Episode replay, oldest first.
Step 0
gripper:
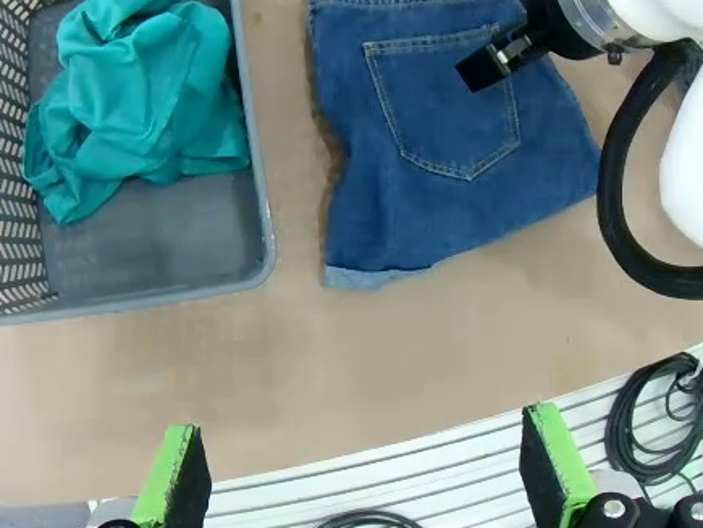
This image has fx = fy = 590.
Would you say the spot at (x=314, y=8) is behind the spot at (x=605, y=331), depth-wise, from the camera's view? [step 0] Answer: No
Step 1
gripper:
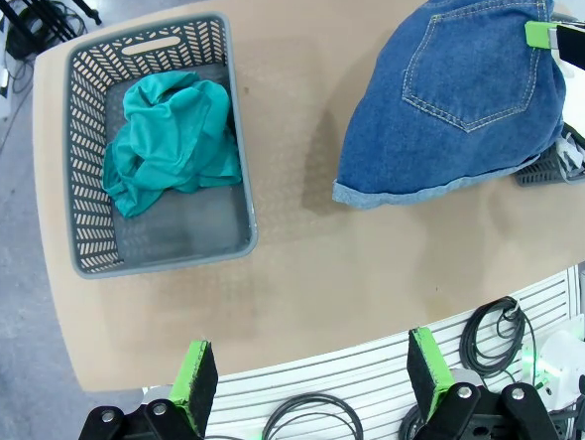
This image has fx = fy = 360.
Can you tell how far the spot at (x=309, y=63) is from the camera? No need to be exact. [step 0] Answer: Around 0.50 m
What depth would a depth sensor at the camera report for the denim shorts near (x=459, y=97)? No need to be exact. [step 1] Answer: Around 0.28 m
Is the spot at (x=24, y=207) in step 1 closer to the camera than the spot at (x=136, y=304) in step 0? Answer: No
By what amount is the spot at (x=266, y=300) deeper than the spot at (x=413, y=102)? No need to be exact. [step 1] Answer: Around 0.20 m
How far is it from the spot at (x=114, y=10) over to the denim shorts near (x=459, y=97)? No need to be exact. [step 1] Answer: Around 1.70 m
